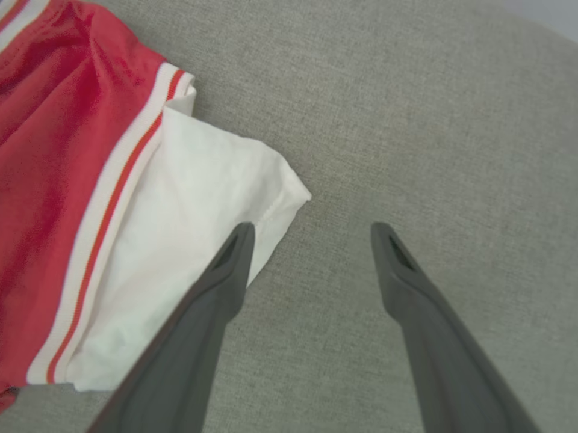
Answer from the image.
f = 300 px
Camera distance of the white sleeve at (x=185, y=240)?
14.1 centimetres
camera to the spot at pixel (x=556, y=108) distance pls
18.2 centimetres
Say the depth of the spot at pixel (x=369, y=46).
17.2 centimetres
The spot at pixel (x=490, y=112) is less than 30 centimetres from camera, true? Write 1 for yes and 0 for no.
1
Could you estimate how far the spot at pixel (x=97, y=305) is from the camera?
14.1 centimetres
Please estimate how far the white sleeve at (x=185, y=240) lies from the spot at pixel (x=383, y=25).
17.2 centimetres
